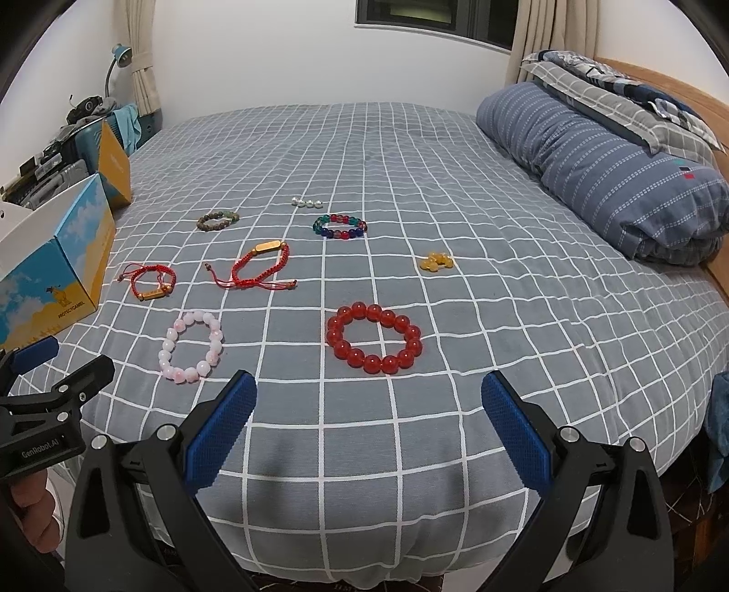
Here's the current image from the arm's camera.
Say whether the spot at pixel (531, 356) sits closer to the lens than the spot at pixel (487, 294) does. Yes
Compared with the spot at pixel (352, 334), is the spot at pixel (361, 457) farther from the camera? No
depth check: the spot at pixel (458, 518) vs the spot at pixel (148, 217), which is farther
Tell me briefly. The spot at pixel (148, 217).
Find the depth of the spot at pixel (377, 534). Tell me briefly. Roughly 4.8 in.
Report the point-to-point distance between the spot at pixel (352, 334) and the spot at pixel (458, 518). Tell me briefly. I get 6.6 in.
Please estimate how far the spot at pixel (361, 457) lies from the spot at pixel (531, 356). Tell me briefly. About 6.8 in.
